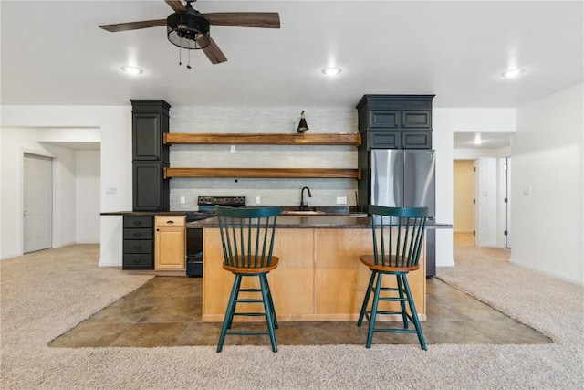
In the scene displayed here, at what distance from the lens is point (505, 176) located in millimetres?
6363

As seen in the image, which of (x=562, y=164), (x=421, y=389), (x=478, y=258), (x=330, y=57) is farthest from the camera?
(x=478, y=258)

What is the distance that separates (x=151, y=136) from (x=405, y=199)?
12.6ft

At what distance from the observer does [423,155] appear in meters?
3.89

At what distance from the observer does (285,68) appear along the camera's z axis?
3133 millimetres

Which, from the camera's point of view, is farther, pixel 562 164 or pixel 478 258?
pixel 478 258

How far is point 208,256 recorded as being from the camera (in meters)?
2.44

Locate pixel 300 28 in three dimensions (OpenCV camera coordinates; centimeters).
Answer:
(7, -142, 239)

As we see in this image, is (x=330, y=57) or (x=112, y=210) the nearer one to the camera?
(x=330, y=57)

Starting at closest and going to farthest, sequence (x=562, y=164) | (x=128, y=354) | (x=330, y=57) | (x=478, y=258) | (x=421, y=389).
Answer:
(x=421, y=389), (x=128, y=354), (x=330, y=57), (x=562, y=164), (x=478, y=258)

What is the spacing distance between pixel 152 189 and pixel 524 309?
4796 mm

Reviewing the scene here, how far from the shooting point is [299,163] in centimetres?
457

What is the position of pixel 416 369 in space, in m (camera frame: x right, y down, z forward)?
(0.81, 1.13, 1.81)

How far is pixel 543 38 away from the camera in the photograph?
8.28 feet

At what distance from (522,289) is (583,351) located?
146cm

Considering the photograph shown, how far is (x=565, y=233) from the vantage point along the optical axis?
3.81 m

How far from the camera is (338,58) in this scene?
115 inches

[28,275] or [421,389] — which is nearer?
[421,389]

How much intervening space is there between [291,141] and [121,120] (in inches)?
110

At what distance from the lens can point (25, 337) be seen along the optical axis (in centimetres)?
222

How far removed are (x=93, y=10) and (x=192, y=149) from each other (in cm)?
250

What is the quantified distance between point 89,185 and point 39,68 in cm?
413

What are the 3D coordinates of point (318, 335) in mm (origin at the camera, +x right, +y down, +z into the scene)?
(215, 1124, 2234)
